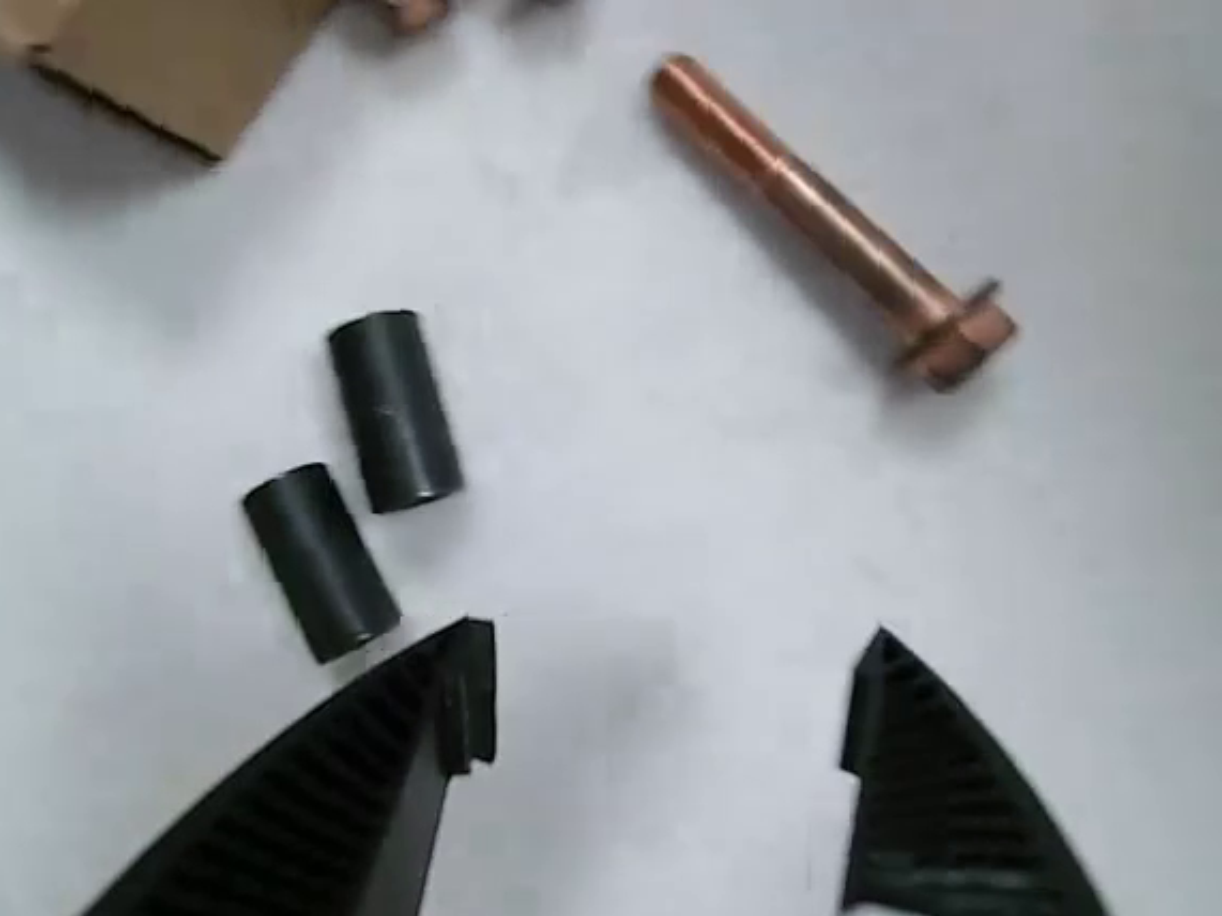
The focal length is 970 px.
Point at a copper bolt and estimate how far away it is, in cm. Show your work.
Position in the image: (827, 217)
Edge pixels: (659, 111), (992, 355)
Size in pixels = sqrt((992 - 659)^2 + (355 - 111)^2) = 413 px
Physical size ≈ 6.5 cm
Depth = focal length * physical size / size in pixels = 970 * 6.5 / 413 = 15.3 cm
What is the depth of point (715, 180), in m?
0.158
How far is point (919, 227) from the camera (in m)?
0.153
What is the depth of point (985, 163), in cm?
15.0
